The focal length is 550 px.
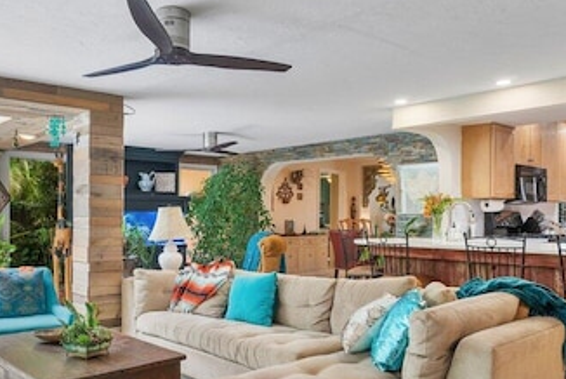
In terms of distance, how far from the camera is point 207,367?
3.69 meters

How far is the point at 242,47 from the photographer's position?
12.4 ft

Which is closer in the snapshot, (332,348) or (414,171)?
(332,348)

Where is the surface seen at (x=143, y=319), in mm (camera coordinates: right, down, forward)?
(-1144, 1057, 4332)

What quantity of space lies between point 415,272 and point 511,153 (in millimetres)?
1998

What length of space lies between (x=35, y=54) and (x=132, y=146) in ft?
17.6

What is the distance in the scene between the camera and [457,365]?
7.85 feet

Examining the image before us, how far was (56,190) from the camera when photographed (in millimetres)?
8033

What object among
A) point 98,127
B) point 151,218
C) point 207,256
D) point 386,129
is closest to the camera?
point 98,127

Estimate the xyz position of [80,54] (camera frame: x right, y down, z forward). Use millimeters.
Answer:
(-1428, -942, 3802)

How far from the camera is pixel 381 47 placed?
12.8ft

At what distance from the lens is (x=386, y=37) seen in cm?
368

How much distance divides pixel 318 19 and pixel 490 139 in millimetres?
3384

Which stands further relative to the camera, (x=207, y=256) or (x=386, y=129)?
(x=386, y=129)

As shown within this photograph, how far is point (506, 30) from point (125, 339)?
302cm

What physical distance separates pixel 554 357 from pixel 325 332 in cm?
144

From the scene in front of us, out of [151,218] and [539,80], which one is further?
[151,218]

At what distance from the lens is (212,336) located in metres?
3.66

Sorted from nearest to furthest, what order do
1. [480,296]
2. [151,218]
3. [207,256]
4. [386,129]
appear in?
[480,296] < [207,256] < [386,129] < [151,218]

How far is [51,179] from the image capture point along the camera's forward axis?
26.4ft

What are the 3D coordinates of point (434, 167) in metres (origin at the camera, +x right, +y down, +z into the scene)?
(1.98, -0.27, 7.64)

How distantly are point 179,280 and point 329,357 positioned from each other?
1909mm

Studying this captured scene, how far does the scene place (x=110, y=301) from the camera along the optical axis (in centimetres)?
491
